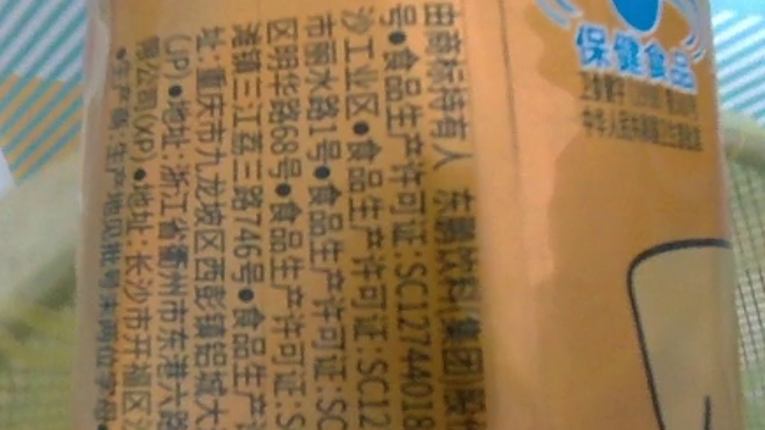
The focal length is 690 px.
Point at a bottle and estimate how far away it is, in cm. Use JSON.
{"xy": [409, 416], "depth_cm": 5.3}
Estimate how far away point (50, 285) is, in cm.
12.7
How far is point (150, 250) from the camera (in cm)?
5.8
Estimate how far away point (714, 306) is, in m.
0.06
